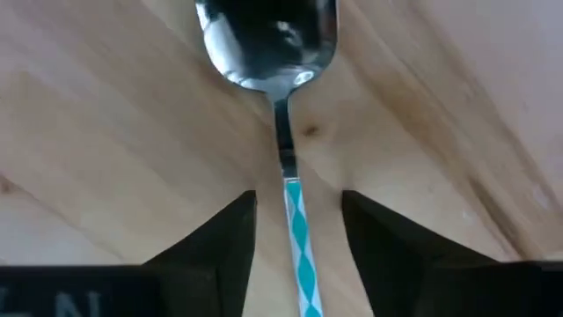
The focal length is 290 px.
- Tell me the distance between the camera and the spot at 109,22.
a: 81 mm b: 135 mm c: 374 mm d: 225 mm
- a
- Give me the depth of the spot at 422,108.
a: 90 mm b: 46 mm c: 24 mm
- a
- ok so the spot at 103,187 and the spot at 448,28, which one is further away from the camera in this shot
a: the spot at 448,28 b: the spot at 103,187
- b
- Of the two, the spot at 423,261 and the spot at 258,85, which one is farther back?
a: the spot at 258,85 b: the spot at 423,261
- a
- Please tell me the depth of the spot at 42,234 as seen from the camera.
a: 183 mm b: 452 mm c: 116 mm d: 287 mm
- c
